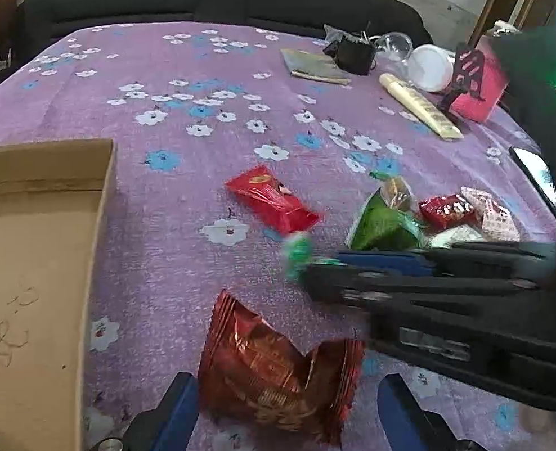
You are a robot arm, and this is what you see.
From the camera, how far is the point at <171, 300>? Round it. -> 17 cm
From the camera, how far is the point at <21, 398>? Round it. -> 11 cm
From the camera, how far is the point at <202, 234>? Round it. -> 20 cm
From the camera, how far is the point at <379, 317>? Round it. -> 10 cm
From the camera, how far is the point at <144, 109>? Round it. -> 29 cm
